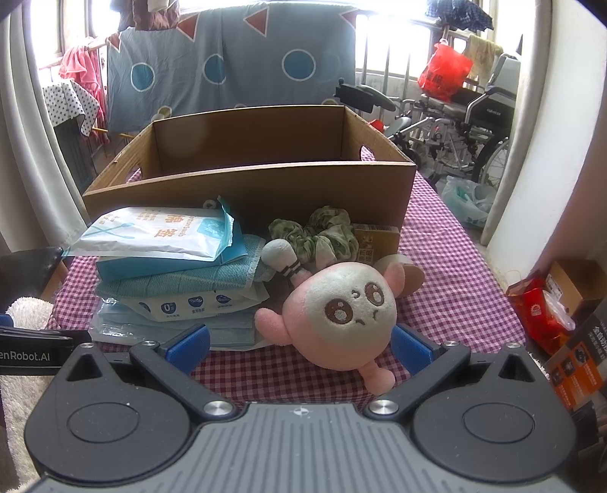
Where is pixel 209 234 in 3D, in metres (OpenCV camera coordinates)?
(-0.063, -0.016, 0.187)

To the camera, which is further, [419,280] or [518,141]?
[518,141]

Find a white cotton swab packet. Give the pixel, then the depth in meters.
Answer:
[159,235], 0.179 meters

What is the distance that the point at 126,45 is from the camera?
118.3 cm

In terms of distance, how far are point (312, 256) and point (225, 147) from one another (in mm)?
346

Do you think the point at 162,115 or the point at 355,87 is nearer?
the point at 355,87

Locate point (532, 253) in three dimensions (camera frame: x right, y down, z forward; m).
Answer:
(0.825, -0.018, 0.768)

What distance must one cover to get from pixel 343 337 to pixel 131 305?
17.2cm

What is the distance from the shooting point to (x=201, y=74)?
1422 mm

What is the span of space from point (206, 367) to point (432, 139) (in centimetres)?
121.6

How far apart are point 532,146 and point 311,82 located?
4.307 ft

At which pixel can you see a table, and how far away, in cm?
(455, 273), 31.0 cm

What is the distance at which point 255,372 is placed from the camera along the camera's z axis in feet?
0.693

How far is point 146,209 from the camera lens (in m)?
0.214

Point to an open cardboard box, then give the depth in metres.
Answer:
(266, 186), 0.256 metres

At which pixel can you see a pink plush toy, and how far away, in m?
(353, 315), 0.182 m

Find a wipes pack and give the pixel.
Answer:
[190, 303]

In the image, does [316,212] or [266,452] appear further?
[316,212]

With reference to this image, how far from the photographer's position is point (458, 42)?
127.7 cm

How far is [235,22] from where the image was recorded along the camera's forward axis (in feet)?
3.990

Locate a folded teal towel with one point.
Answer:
[182, 279]

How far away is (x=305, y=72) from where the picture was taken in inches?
57.76

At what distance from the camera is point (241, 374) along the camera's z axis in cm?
20.9
